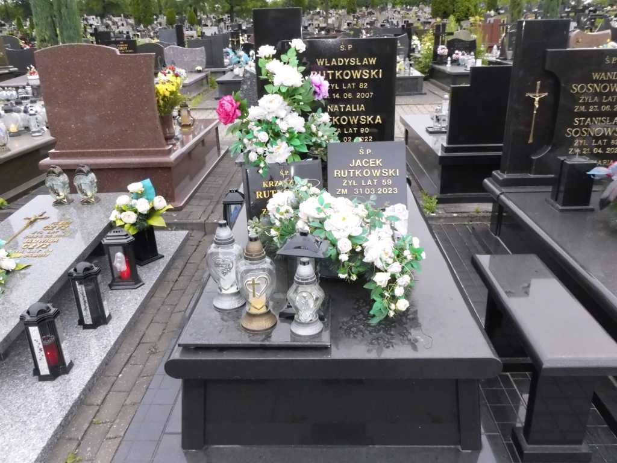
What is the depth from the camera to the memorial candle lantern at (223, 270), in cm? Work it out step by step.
Edges: (223, 220), (226, 310)
Physical size parallel to the image plane ≈ 35.9 cm
Apparent size = √((226 − 223)² + (310 − 220)²) = 90 px
Focal length ≈ 500 px
Depth = focal length × physical size ÷ apparent size = 500 × 35.9 ÷ 90 = 199.4 cm
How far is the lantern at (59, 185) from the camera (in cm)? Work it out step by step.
Edges: (54, 165), (60, 205)
Physical size parallel to the image plane ≈ 29.2 cm
Apparent size = √((60 − 54)² + (205 − 165)²) = 40 px
Depth = focal length × physical size ÷ apparent size = 500 × 29.2 ÷ 40 = 365.0 cm
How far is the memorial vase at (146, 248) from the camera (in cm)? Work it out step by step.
Edges: (140, 230), (150, 262)
Physical size parallel to the image plane ≈ 24.8 cm
Apparent size = √((150 − 140)² + (262 − 230)²) = 34 px
Depth = focal length × physical size ÷ apparent size = 500 × 24.8 ÷ 34 = 364.7 cm
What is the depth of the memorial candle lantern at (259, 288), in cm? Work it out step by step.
Edges: (254, 232), (258, 331)
Physical size parallel to the image plane ≈ 36.6 cm
Apparent size = √((258 − 254)² + (331 − 232)²) = 99 px
Depth = focal length × physical size ÷ apparent size = 500 × 36.6 ÷ 99 = 184.8 cm
